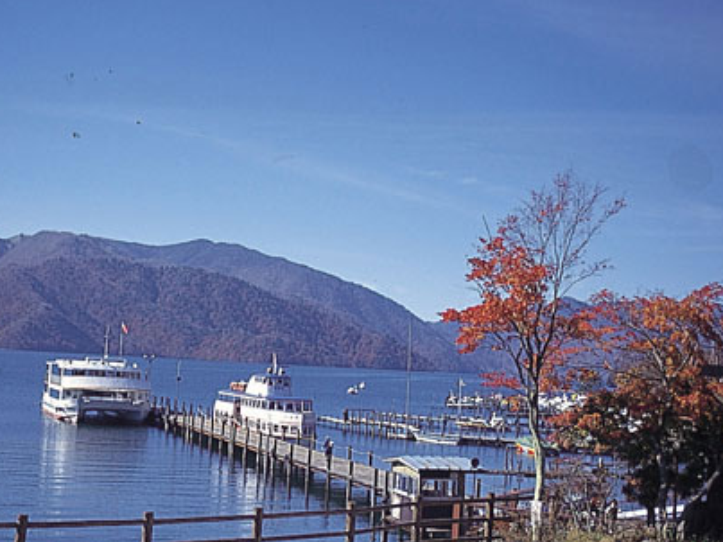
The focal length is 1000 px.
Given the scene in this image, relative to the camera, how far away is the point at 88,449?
5783 cm

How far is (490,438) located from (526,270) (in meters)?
60.6

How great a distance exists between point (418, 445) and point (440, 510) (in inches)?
1949

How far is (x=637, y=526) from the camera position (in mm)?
19803

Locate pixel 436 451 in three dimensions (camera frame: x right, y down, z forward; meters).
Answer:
(5.38, 12.94, 71.96)

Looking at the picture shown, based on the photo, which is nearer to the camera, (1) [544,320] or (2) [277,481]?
(1) [544,320]

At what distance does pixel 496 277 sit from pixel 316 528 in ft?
59.8

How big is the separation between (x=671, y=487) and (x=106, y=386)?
60.7 metres

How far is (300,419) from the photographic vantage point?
2544 inches

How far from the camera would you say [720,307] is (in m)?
20.2

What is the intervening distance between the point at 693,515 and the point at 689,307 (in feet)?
13.1

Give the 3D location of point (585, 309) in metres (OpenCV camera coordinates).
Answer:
(4.62, 0.80, 20.98)

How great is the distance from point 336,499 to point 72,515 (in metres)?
13.7

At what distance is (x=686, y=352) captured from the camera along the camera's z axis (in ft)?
64.0

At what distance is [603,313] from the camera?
20446mm

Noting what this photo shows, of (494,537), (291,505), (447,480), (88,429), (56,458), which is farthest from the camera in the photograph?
(88,429)

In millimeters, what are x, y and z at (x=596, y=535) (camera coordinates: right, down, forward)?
(4226, 4774, 18231)

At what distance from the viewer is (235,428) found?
57.9 meters

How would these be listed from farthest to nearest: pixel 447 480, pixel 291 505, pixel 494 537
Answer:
pixel 291 505
pixel 447 480
pixel 494 537

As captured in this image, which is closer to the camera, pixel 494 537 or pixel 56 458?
pixel 494 537

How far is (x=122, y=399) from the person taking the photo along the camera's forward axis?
245ft

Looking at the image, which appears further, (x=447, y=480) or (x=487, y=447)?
(x=487, y=447)

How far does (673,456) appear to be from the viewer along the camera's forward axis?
19.7m
